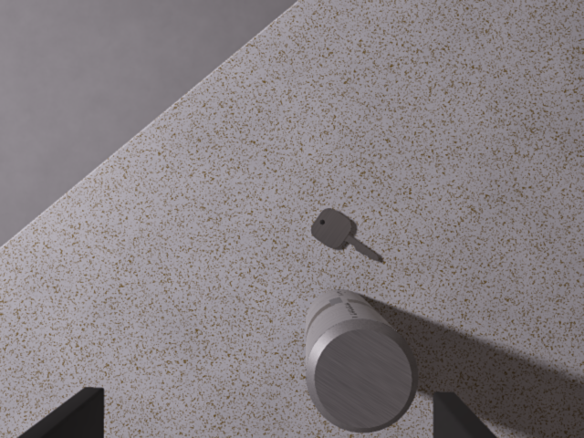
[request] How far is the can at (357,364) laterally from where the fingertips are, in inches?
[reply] Just about 1.5 inches to the right.
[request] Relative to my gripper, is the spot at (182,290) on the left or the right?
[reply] Confirmed: left.
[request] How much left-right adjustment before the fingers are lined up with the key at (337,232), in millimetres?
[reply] About 40 millimetres to the right.
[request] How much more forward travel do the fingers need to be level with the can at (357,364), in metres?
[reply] Still 0.061 metres.
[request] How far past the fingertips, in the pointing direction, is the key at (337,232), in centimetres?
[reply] Approx. 19.4 centimetres.
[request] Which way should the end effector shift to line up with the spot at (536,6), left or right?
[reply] Going by the photo, right.
